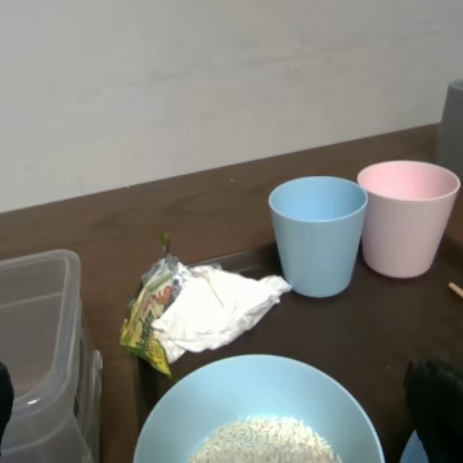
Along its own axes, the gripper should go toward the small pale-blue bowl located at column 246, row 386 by 22mm to the right and 119mm down.
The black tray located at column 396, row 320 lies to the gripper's right.
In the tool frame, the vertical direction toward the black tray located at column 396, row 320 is down.
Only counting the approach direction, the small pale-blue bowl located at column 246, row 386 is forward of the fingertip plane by 112mm.
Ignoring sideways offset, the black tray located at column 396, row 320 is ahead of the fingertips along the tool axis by 189mm.
